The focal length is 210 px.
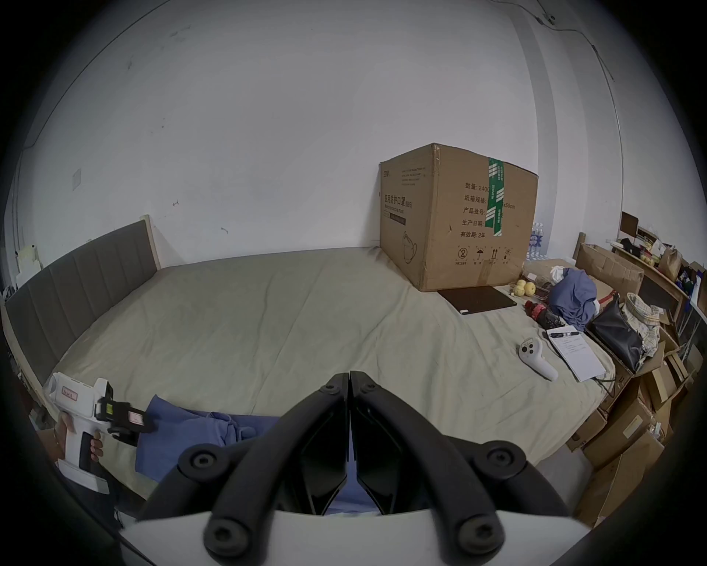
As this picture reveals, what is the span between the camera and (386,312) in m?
0.596

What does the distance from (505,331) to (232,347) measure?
72.9 centimetres

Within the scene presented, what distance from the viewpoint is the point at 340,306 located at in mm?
621

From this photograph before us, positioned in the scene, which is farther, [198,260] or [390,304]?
[198,260]

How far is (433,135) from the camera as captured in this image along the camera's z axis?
100.0cm

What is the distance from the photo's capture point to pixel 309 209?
3.633 ft

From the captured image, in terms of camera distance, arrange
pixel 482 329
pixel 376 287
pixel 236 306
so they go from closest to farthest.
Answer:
pixel 482 329 < pixel 236 306 < pixel 376 287

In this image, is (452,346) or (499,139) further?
(499,139)

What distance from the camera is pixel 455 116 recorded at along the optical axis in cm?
94.2

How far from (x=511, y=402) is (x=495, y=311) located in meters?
0.353

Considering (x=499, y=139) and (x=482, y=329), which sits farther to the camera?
(x=499, y=139)

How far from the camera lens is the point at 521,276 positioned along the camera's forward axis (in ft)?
2.495

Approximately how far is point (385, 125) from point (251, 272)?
106.0 centimetres

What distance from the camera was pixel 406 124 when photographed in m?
0.957

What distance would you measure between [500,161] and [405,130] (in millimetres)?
668

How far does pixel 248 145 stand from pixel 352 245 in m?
0.847

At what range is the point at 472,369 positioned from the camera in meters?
0.383

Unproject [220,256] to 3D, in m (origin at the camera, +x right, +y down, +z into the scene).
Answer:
(-0.822, -0.168, 1.118)

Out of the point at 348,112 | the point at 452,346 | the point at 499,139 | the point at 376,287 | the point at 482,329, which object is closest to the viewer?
the point at 452,346

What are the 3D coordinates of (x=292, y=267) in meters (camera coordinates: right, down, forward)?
(-0.278, -0.074, 0.921)

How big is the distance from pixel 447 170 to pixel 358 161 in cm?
64.3

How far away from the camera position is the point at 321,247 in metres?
1.225

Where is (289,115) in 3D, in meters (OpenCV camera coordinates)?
(-0.341, -0.901, 0.855)
